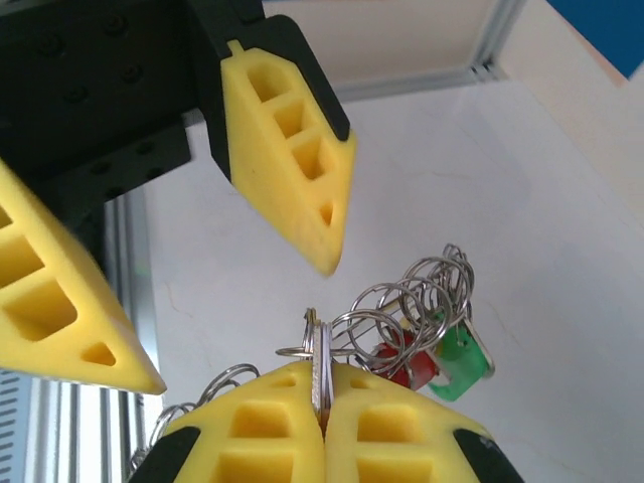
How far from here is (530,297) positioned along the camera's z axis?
51.5 centimetres

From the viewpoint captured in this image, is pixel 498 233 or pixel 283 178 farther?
pixel 498 233

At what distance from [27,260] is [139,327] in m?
0.42

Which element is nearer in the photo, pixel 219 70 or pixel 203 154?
pixel 219 70

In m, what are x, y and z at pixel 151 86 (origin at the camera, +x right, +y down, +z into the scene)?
(-0.052, -0.048, 0.120)

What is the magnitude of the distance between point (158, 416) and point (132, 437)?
0.03m

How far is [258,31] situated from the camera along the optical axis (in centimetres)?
10.7

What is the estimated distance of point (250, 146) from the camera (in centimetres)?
11.6

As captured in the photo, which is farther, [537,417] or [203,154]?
[203,154]

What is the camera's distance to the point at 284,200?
11.5cm

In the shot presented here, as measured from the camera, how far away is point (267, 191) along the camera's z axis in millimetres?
124

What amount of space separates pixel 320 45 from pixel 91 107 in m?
0.67

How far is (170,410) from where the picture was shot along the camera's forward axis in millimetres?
415

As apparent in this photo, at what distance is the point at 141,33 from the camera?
4.15 inches

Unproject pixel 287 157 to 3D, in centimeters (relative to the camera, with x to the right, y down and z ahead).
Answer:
(-0.9, -2.2, 10.4)

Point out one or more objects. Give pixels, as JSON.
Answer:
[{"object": "keyring", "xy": [321, 369]}, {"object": "red key", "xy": [387, 352]}, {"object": "green key", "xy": [456, 364]}]

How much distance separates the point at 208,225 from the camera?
0.54 meters
